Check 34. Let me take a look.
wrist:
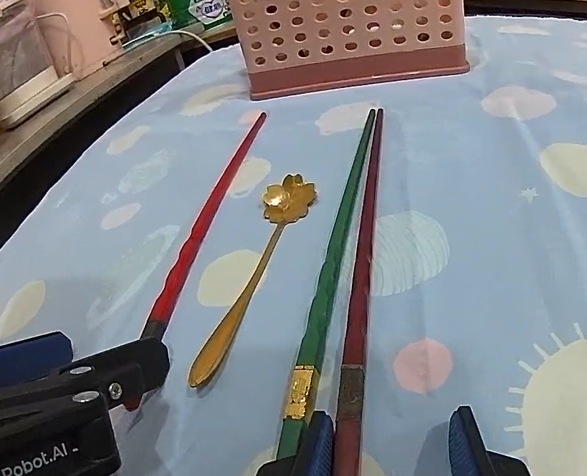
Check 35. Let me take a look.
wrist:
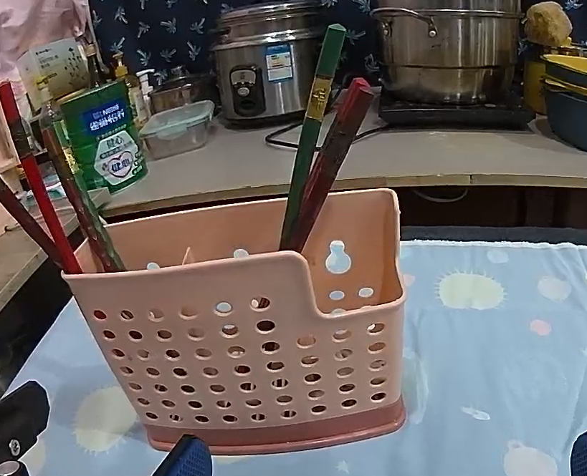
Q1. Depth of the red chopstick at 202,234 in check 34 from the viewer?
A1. 22.9 centimetres

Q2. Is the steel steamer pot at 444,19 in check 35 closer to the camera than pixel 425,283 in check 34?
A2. Nope

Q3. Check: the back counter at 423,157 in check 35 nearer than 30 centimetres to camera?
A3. Nope

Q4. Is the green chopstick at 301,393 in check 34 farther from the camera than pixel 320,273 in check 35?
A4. Nope

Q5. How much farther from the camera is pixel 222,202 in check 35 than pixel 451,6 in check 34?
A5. 36.9 centimetres

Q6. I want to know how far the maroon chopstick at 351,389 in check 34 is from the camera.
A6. 13.0 centimetres

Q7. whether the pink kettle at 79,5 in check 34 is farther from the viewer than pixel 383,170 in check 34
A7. Yep

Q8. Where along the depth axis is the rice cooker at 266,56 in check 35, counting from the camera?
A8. 83.1 centimetres

